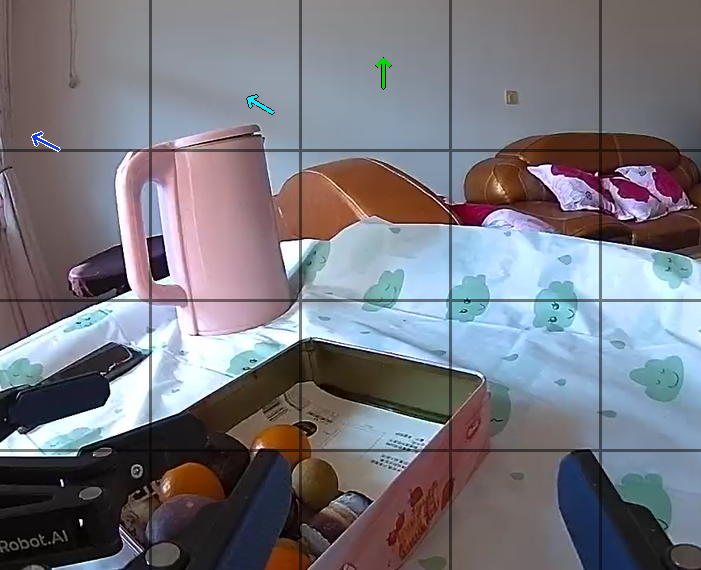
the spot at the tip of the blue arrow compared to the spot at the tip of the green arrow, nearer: The spot at the tip of the blue arrow.
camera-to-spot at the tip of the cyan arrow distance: 2.37 m.
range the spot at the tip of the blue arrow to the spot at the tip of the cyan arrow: 1.15 m.
